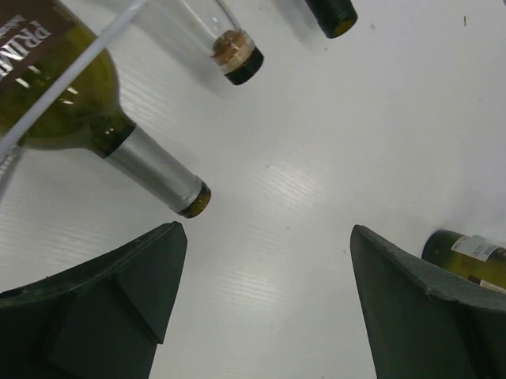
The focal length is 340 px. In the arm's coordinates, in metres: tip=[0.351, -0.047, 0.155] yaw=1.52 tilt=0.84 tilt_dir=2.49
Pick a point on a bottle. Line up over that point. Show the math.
Bottle: pixel (10, 41)
Spot straight below the gripper: (196, 191)
Gap right in the picture ~ -0.086 m
Gap up in the picture ~ 0.080 m
Picture right, in the arm's axes = (cos(yaw), sin(yaw)) = (cos(1.52), sin(1.52)) = (0.051, 0.999)
Picture up, in the arm's axes = (-sin(yaw), cos(yaw)) = (-0.999, 0.051)
Move = gap right * picture right + gap up * picture up = -0.086 * (0.051, 0.999) + 0.080 * (-0.999, 0.051) = (-0.084, -0.082) m
New position = tip + move = (0.351, -0.047) + (-0.084, -0.082) = (0.267, -0.129) m
Length of the move = sqrt((-0.084)**2 + (-0.082)**2) = 0.117 m
Lined up before moving (within 0.02 m)? 0.117 >= 0.02, so no
